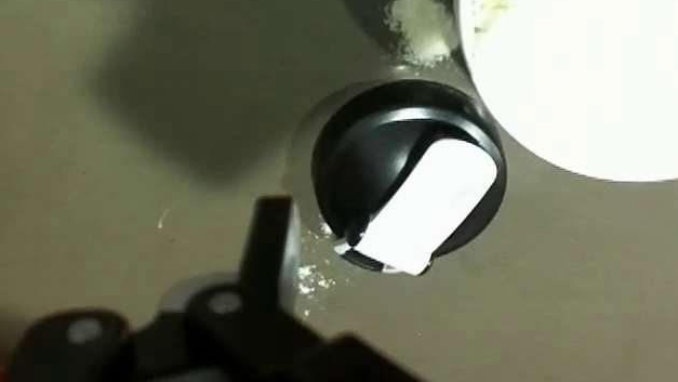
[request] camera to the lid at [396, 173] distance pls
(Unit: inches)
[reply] 14.9 inches
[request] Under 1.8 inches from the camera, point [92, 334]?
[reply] no
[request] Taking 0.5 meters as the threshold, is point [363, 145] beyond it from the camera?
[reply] no
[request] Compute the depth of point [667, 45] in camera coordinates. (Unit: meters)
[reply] 0.316 meters
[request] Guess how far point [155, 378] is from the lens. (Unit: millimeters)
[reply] 113 millimeters
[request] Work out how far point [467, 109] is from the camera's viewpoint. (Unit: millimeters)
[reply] 378 millimeters
